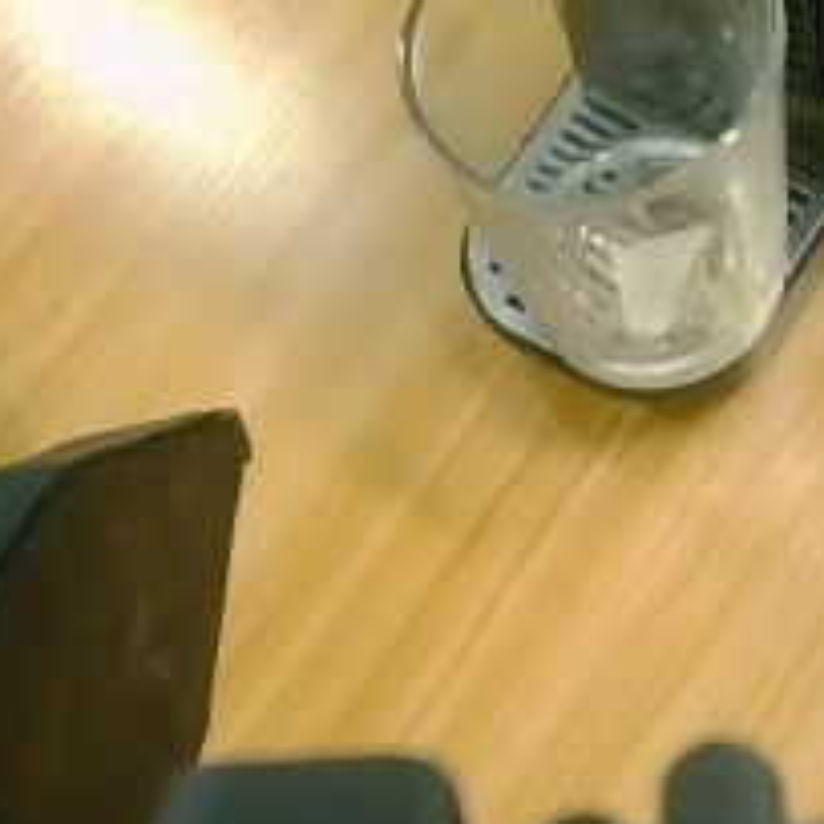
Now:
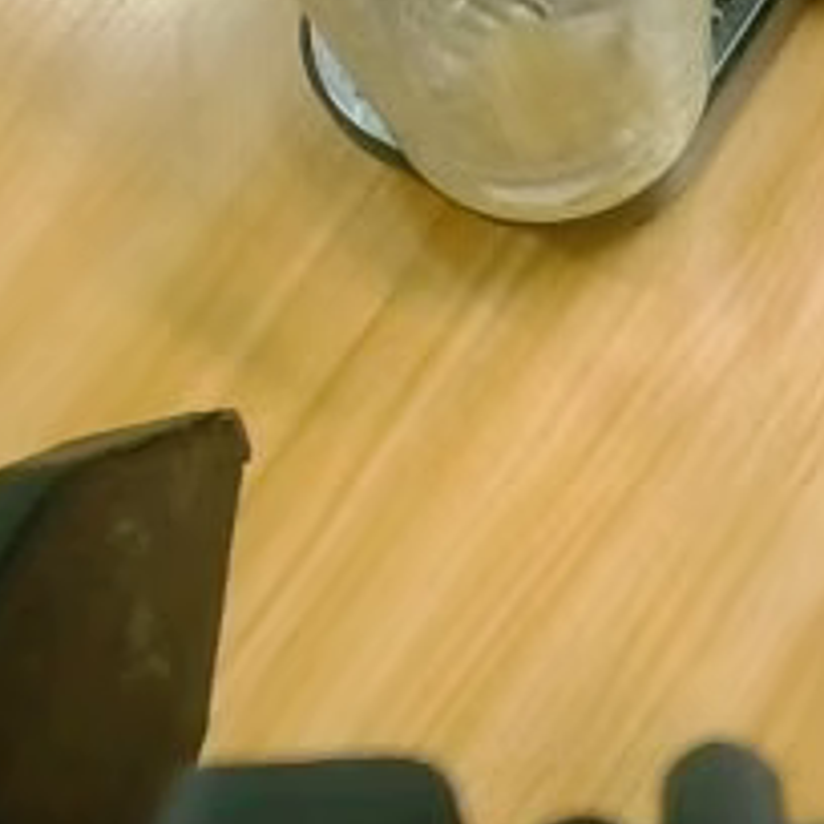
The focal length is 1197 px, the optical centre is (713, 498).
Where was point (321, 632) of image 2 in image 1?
[469, 732]
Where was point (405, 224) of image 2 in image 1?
[539, 397]
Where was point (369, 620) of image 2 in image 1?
[509, 721]
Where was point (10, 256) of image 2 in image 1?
hidden
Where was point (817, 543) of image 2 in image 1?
out of view
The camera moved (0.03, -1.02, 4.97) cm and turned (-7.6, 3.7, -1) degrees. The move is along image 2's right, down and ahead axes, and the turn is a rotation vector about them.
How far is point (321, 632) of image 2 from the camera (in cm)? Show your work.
Same point in image 1: (469, 732)
Lens distortion: small
With the camera's turn undone = (469, 732) rotated by (7.6, -3.7, 1) degrees = (389, 568)
Parallax in x = 389 − 321 = 68 px
Pixels from centre = 389 − 713 = -324 px
Depth = (focal length × move right − pixels from centre × move ahead) / parallax = (1197 × 0.03 − (-324) × 4.97) / 68 = (35.91 − (-1610.28)) / 68 = 1646.19 / 68 = 24.2 cm
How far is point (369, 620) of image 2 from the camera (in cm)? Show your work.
Same point in image 1: (509, 721)
Lens distortion: small
With the camera's turn undone = (509, 721) rotated by (7.6, -3.7, 1) degrees = (430, 557)
Parallax in y = 557 − 620 = -63 px
Pixels from centre = 557 − 498 = 59 px
Depth = (focal length × move down − pixels from centre × move ahead) / parallax = (1197 × (-1.02) − 59 × 4.97) / (-63) = (-1220.94 − 293.23) / (-63) = -1514.17 / (-63) = 24.0 cm
